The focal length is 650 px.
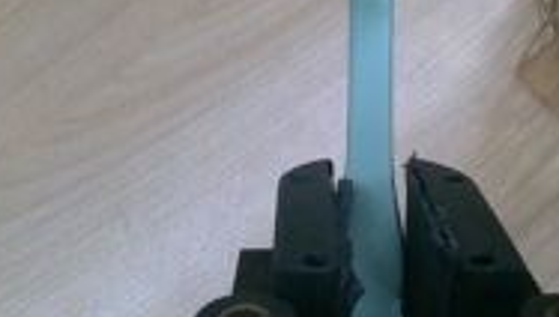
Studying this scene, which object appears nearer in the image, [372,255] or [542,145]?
[372,255]

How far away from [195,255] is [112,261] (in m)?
0.026

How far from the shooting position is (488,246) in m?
0.080

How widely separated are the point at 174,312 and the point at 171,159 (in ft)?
0.158

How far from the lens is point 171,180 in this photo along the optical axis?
0.209 metres

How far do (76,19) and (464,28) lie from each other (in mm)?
130

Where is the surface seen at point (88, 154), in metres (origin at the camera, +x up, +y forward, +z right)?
(0.001, 0.212, -0.061)

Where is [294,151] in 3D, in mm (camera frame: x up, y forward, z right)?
(2, 209, 5)

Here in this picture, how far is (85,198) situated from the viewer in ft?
0.684

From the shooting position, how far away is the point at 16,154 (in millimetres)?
213

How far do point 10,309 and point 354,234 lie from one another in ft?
0.471

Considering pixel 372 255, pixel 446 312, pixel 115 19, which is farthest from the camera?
pixel 115 19

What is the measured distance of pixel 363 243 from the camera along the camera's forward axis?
10.1 cm

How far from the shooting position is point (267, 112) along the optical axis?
0.212 m

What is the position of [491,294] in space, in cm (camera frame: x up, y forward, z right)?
(-1.6, 7.6, 2.5)

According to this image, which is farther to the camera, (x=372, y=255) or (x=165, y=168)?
(x=165, y=168)

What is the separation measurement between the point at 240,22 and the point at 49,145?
74 mm

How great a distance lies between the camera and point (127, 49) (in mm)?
219

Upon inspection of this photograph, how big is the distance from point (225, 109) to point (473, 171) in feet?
0.270

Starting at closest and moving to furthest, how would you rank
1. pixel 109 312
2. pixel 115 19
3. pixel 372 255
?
pixel 372 255
pixel 109 312
pixel 115 19

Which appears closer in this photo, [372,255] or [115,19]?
[372,255]

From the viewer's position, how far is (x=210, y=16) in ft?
0.721

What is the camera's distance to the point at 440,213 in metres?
0.088
